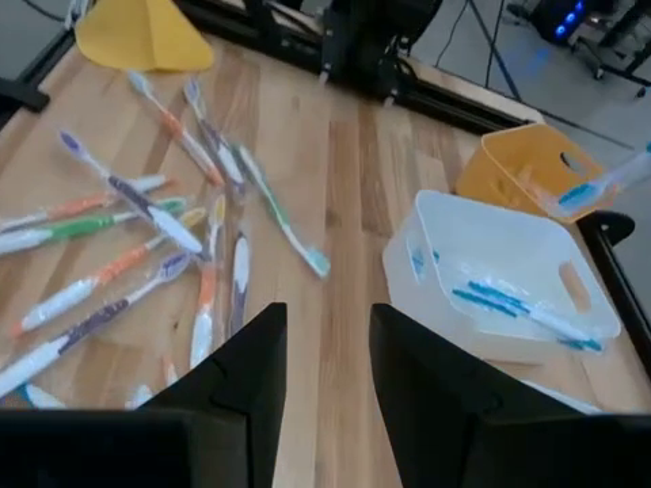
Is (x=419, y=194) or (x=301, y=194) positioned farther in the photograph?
(x=301, y=194)

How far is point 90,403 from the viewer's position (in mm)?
276

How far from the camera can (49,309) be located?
29.6cm

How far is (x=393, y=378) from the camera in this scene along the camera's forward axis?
0.088 metres

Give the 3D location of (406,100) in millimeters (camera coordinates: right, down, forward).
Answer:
(124, -222, 697)

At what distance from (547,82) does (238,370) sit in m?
4.217

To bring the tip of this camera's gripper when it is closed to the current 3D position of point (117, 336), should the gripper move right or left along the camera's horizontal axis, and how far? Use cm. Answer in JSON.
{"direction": "left", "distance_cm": 15.3}

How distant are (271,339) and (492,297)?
0.394m

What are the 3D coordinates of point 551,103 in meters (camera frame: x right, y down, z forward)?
(1.662, -1.039, 3.398)

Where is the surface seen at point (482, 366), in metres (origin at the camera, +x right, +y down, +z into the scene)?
(0.025, 0.020, 0.074)

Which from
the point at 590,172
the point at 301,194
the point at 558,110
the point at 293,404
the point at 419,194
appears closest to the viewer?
the point at 293,404

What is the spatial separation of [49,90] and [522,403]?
1.676 feet

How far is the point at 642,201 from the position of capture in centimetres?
307.2

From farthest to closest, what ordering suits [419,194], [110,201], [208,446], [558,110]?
[558,110] > [419,194] > [110,201] > [208,446]

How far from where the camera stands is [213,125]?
49.6 centimetres

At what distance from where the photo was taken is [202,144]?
47.0 cm

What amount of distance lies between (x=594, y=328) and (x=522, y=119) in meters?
0.534

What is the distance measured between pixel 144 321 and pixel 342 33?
0.540 meters

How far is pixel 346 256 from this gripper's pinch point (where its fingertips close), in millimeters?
346

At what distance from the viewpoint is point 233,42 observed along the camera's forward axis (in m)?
0.622

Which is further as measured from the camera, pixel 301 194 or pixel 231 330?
pixel 301 194

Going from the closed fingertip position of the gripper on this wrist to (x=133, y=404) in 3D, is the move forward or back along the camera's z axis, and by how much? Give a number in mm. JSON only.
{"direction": "forward", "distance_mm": 175}

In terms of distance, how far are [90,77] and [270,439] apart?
0.507m

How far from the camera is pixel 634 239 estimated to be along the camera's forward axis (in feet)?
8.864

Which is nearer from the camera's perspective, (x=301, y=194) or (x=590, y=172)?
(x=301, y=194)

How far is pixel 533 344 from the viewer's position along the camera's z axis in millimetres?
417

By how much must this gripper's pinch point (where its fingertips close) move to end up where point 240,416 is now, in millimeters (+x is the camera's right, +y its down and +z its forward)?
(-12, 3, -54)
